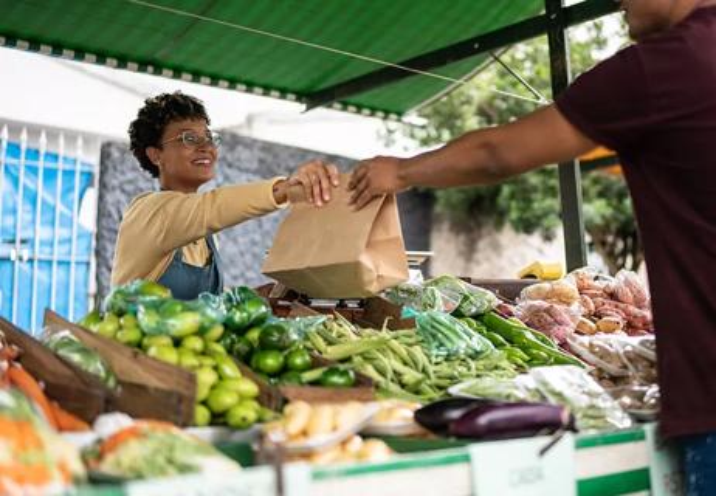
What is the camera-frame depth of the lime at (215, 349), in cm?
249.8
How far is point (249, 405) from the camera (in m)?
2.332
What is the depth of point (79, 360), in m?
2.359
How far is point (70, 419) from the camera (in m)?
2.158
